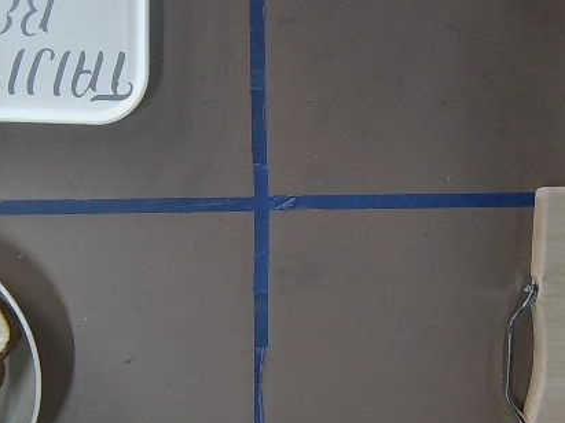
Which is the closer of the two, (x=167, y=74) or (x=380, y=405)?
(x=167, y=74)

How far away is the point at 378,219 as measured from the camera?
17.24 inches

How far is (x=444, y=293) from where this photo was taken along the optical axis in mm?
446

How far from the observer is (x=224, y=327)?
441mm

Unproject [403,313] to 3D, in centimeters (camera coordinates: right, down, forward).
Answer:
(8.5, 7.2, 44.6)

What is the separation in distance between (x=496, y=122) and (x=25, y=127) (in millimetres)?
316

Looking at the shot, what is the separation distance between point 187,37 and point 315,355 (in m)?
0.23

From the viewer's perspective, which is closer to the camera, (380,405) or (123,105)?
(123,105)

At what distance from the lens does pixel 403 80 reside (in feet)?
1.41

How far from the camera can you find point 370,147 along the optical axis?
43.3 cm

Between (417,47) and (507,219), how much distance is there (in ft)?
0.44

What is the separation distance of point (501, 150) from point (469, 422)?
7.70 inches

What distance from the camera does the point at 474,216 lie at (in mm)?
441

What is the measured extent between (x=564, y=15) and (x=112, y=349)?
381mm

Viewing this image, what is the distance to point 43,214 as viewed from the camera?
426mm

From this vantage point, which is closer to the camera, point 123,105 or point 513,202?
point 123,105

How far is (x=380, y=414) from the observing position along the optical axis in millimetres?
452

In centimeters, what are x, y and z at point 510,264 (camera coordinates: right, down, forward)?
(15.9, 3.7, 44.6)

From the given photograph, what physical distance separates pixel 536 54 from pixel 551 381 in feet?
0.73

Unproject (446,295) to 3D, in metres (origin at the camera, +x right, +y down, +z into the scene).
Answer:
(0.115, 0.059, 0.446)

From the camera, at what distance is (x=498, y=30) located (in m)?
0.43
